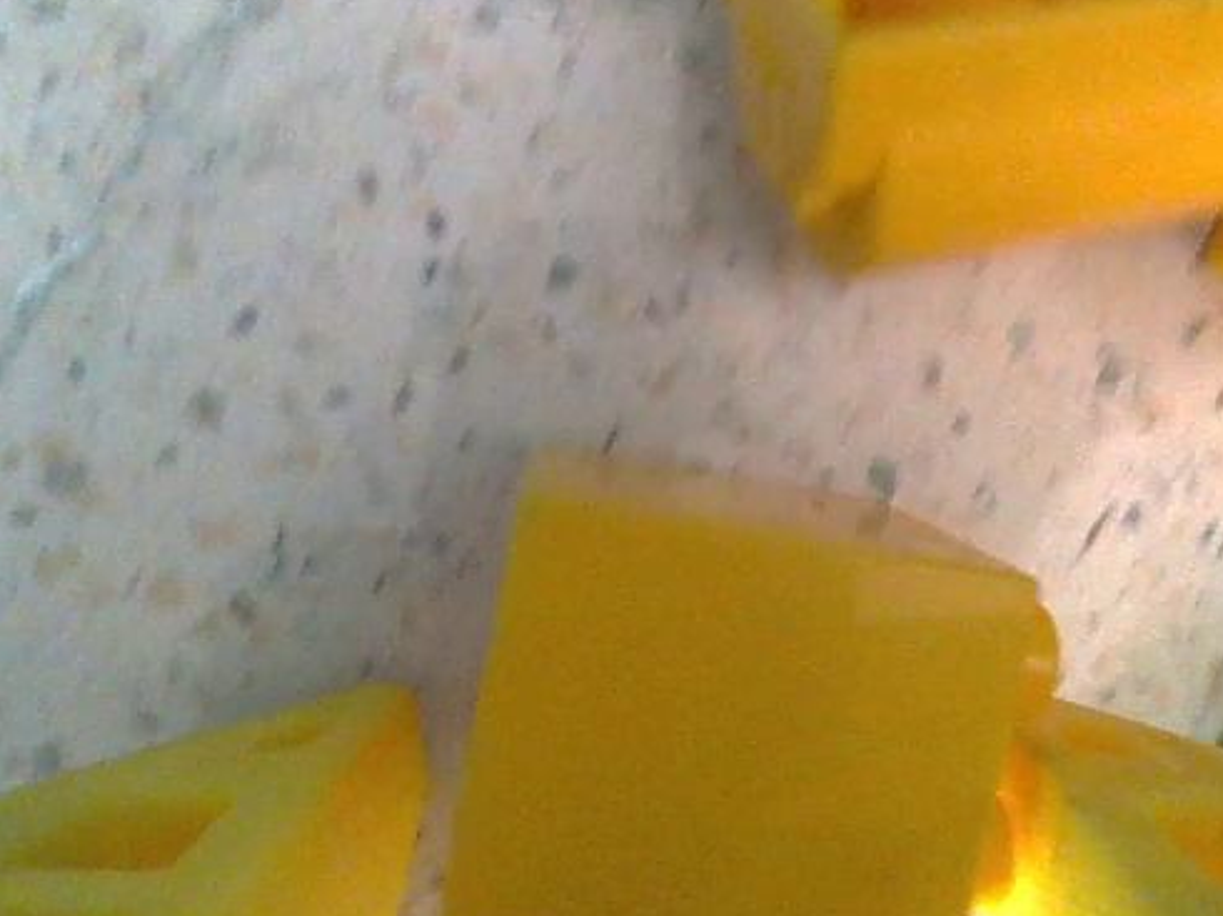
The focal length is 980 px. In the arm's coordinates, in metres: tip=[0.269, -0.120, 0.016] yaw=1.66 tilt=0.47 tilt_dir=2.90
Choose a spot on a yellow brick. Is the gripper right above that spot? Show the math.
Yellow brick: at (740, 742)
Spot straight below the gripper: (689, 737)
Offset right in the picture ≈ 0.000 m
Offset up in the picture ≈ 0.009 m
Picture right, in the arm's axes = (cos(yaw), sin(yaw)) = (cos(1.66), sin(1.66)) = (-0.089, 0.996)
Picture up, in the arm's axes = (-sin(yaw), cos(yaw)) = (-0.996, -0.089)
Move = offset right · picture right + offset up · picture up = 0.000 · (-0.089, 0.996) + 0.009 · (-0.996, -0.089) = (-0.009, -0.001) m
Target = tip + move = (0.269, -0.120) + (-0.009, -0.001) = (0.260, -0.121) m
Length of the move = √((-0.009)² + (-0.001)²) = 0.009 m
Lined up (within 0.02 m)? 0.009 < 0.02, so yes
